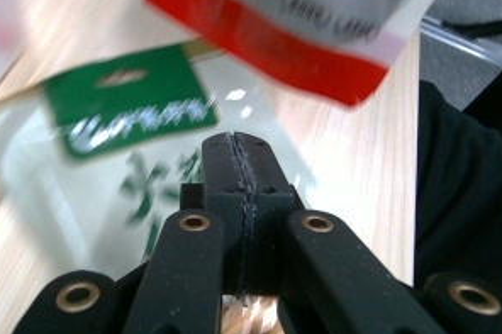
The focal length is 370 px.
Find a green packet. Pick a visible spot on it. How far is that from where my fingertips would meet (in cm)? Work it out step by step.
Where the fingertips would meet: at (231, 165), depth ≈ 11.4 cm
Green packet: at (90, 141), depth ≈ 15.0 cm
Ahead = object depth − fingertip depth = 15.0 − 11.4 = 3.6 cm
Right of the fingertips ≈ -5.4 cm
Down from the fingertips ≈ -0.7 cm
Straight-line distance = √(ahead² + right² + down²) = √(3.6² + (-5.4)² + (-0.7)²) = 6.5 cm
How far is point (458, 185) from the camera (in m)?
0.27
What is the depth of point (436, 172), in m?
0.27
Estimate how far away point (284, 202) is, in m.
0.07
